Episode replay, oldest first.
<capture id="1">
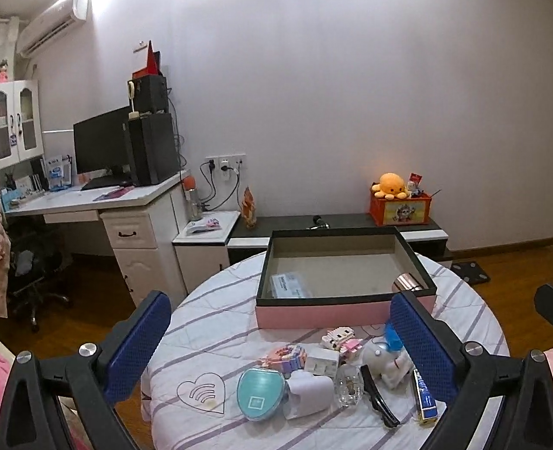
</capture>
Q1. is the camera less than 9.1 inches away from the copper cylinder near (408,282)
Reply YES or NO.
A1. NO

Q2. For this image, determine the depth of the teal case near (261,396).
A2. Looking through the camera, the teal case near (261,396) is about 9.9 inches away.

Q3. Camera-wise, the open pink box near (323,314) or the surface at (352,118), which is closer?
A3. Between the open pink box near (323,314) and the surface at (352,118), the lens is nearest to the open pink box near (323,314).

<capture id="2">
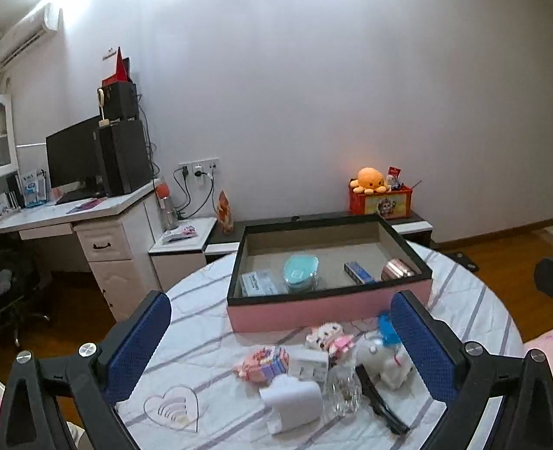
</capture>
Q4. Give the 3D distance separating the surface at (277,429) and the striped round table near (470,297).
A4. A straight line from the surface at (277,429) to the striped round table near (470,297) would be 12.9 inches long.

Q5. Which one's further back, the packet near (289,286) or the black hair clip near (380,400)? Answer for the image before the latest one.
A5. Comparing the packet near (289,286) with the black hair clip near (380,400), the object at greater depth is the packet.

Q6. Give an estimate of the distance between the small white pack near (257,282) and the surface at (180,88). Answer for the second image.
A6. The small white pack near (257,282) and the surface at (180,88) sit about 53.1 inches from each other.

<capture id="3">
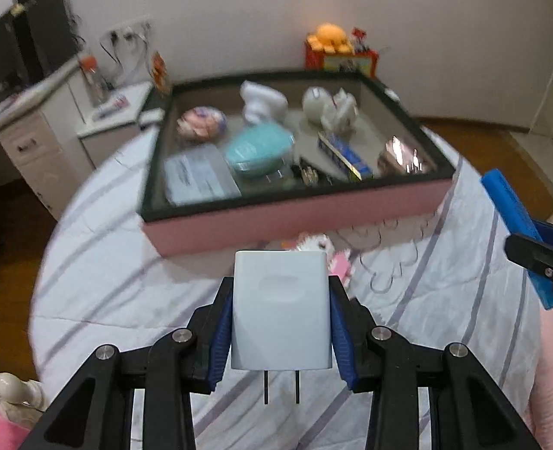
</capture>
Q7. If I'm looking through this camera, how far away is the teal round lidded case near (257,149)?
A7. Measured from the camera, the teal round lidded case near (257,149) is 9.9 inches away.

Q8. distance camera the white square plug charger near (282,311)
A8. The z-distance from the camera to the white square plug charger near (282,311) is 3.8 inches.

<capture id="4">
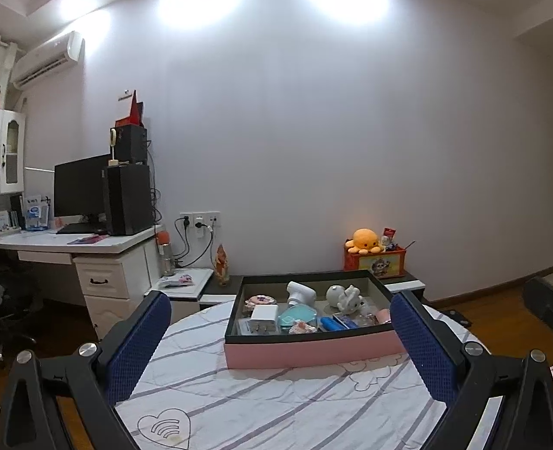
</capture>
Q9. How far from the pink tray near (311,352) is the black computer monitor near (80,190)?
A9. Measured point to point, the black computer monitor near (80,190) and the pink tray near (311,352) are 66.1 inches apart.

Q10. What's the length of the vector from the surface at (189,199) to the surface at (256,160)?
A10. Straight-line distance, the surface at (189,199) to the surface at (256,160): 18.2 inches.

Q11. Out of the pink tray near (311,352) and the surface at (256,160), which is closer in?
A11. Of the surface at (256,160) and the pink tray near (311,352), the one nearer the lens is the pink tray near (311,352).

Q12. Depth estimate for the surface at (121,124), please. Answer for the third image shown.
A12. Measured from the camera, the surface at (121,124) is 35.3 inches away.

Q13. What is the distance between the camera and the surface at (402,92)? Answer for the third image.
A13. The distance between the lens and the surface at (402,92) is 57.1 inches.

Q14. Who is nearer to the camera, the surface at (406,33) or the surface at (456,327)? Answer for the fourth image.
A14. Comparing how far the surface at (406,33) and the surface at (456,327) are from the camera, the nearer is the surface at (456,327).

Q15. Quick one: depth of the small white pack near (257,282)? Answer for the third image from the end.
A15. The z-distance from the camera to the small white pack near (257,282) is 15.2 inches.

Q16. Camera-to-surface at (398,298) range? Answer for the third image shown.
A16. In camera coordinates, the surface at (398,298) has a depth of 7.7 inches.

